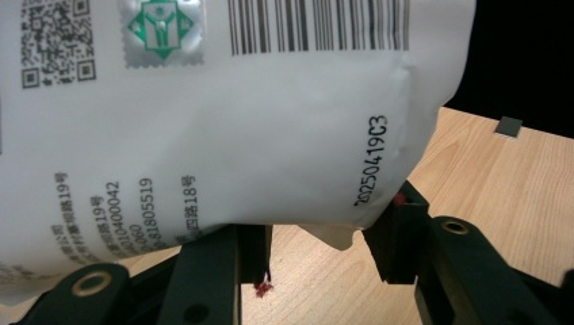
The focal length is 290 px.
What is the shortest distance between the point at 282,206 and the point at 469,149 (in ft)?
1.00

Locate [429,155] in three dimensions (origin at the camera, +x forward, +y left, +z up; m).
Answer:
(0.295, -0.143, 0.009)

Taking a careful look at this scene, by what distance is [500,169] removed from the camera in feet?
0.89

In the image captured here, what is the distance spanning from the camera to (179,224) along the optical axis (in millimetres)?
60

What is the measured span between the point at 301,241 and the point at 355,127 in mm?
166

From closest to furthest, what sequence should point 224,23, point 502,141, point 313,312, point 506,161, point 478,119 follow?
point 224,23, point 313,312, point 506,161, point 502,141, point 478,119

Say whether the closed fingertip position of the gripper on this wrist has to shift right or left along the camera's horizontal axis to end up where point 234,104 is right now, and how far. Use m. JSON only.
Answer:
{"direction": "left", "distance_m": 0.019}

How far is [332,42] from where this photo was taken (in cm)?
5.1

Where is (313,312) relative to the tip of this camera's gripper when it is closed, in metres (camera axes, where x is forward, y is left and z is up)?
(0.055, -0.005, -0.079)

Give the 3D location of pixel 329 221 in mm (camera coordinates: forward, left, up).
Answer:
(68, -10, -13)

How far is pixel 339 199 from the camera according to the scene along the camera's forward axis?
0.204 feet

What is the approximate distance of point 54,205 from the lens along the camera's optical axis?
54mm

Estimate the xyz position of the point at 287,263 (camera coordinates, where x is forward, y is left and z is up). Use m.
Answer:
(0.194, 0.000, -0.066)

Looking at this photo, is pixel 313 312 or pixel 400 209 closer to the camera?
pixel 400 209

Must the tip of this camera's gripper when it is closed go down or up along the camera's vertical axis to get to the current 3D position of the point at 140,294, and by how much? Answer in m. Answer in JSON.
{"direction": "down", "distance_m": 0.021}

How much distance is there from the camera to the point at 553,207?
23.2cm

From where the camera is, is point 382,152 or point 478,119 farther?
point 478,119

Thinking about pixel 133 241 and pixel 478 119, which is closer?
pixel 133 241

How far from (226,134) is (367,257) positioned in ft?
0.56

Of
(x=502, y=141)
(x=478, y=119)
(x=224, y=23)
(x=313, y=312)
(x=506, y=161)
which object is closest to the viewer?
(x=224, y=23)

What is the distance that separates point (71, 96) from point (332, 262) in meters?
0.18

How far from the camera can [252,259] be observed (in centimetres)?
7.2

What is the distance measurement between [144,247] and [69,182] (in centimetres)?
1.9

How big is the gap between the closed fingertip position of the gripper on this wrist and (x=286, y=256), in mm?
104

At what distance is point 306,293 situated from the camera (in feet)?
0.58

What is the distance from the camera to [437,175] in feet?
0.88
